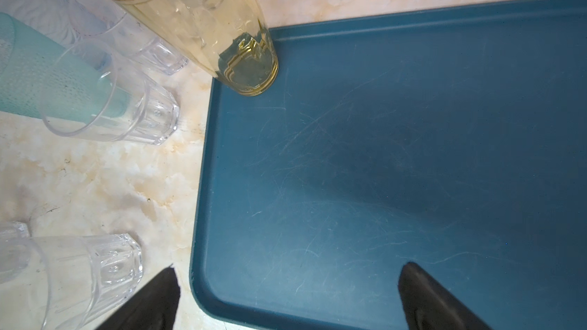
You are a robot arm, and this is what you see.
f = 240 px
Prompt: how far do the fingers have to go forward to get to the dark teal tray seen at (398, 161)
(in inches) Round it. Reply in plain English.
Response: Roughly 4 inches ahead of the tips.

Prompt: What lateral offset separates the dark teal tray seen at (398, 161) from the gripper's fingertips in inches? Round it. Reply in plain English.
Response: 4 inches right or so.

